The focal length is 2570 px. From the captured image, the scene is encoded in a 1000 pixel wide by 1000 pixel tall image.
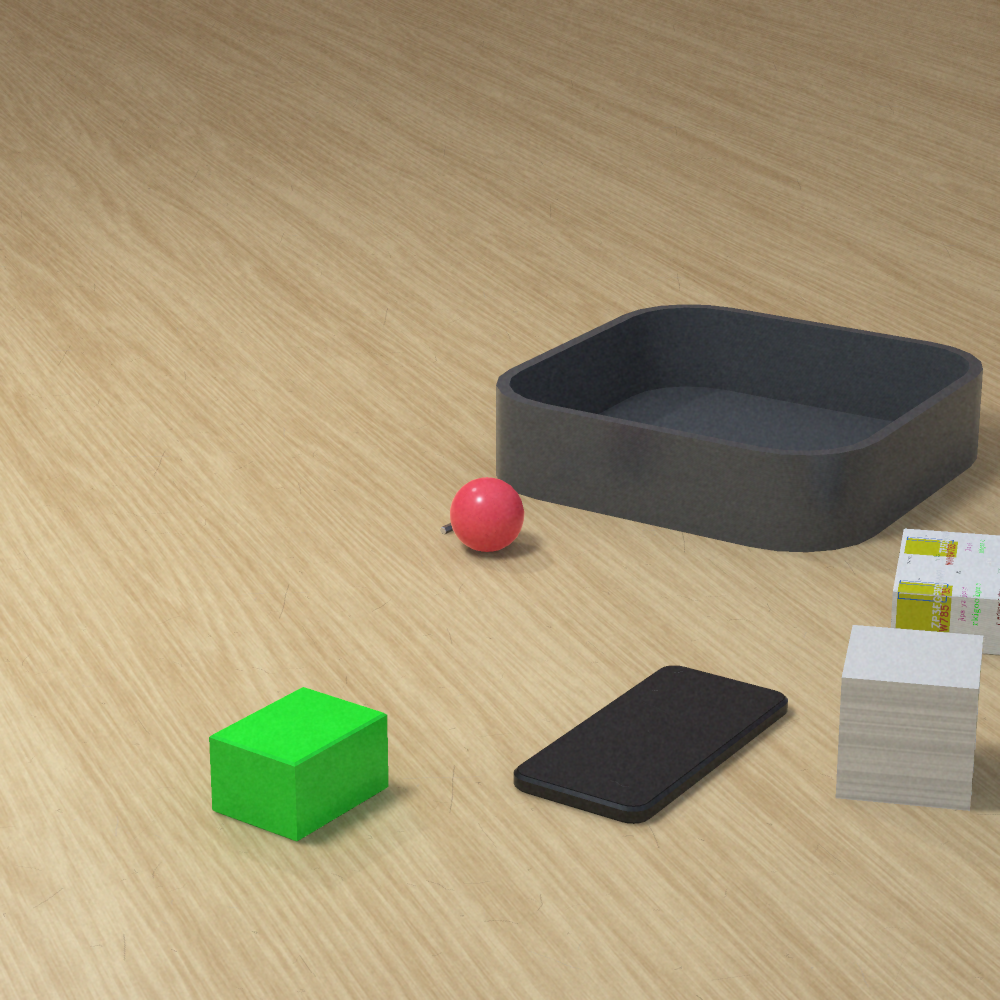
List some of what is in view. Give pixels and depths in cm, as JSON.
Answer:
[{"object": "block", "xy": [909, 717], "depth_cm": 108.9}, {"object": "bin", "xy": [746, 403], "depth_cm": 160.3}]

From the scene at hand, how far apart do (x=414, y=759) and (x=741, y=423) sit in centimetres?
48.8

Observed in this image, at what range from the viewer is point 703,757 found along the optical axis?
1128 millimetres

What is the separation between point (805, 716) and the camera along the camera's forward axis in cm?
118.6

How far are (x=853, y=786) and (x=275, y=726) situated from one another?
0.817ft

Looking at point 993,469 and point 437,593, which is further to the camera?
point 993,469

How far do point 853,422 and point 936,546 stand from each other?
275 millimetres

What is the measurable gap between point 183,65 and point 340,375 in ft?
3.471

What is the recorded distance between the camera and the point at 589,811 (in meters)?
1.096

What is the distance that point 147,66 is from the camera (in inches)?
103.54

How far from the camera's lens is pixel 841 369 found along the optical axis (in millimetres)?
1578

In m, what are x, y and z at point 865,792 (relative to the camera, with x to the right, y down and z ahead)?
(0.157, 0.126, 1.106)

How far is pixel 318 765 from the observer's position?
1.072 metres

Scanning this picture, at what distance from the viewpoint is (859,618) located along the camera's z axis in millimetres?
1293

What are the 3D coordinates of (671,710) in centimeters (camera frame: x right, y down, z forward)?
(7.8, 9.6, 117.3)

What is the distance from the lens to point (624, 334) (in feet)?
5.224

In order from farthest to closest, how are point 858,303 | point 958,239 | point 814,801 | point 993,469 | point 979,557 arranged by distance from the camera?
point 958,239 → point 858,303 → point 993,469 → point 979,557 → point 814,801

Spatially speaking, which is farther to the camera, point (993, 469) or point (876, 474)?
point (993, 469)
